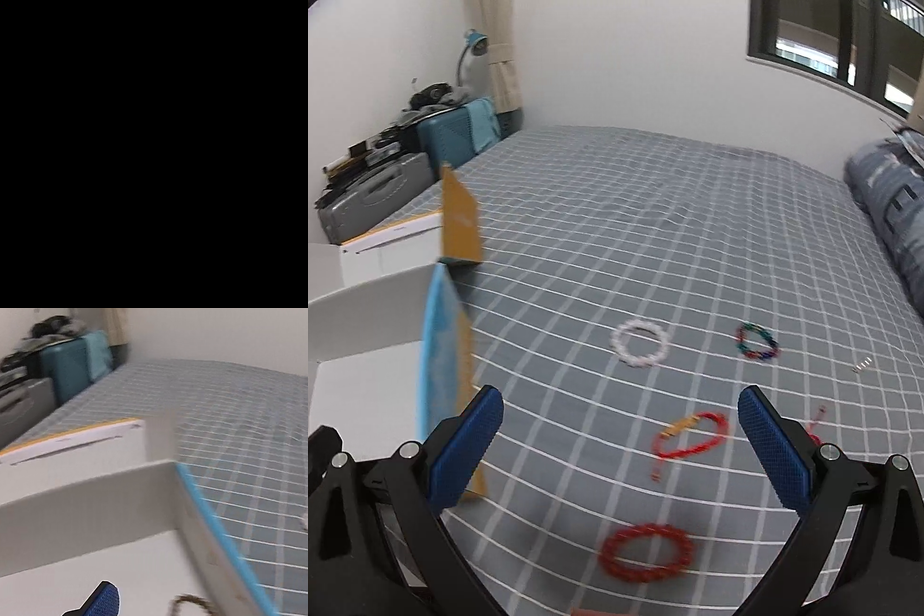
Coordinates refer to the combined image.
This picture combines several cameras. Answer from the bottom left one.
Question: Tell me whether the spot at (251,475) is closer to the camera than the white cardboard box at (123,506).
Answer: No.

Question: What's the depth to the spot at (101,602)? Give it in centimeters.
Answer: 9.5 cm.

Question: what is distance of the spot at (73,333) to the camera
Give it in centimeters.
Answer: 106.5 cm.

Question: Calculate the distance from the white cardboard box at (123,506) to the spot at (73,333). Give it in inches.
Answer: 41.2 in.

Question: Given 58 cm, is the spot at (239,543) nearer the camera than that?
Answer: Yes.

